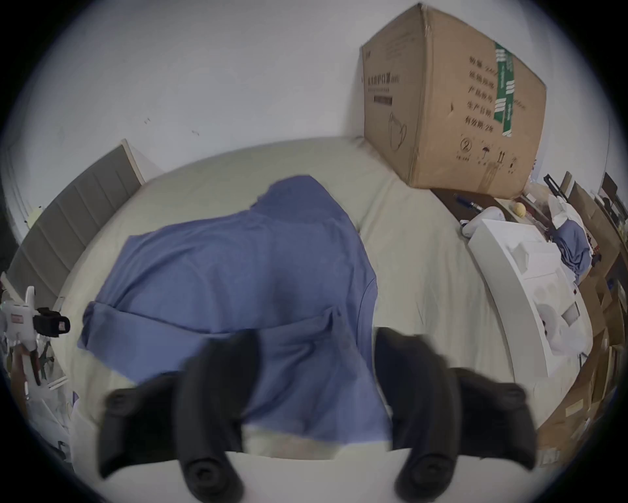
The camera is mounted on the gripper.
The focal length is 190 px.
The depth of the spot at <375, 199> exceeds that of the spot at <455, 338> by 213 millimeters.
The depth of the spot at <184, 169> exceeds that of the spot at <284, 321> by 603 millimeters.
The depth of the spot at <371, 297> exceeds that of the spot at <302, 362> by 39 millimeters.
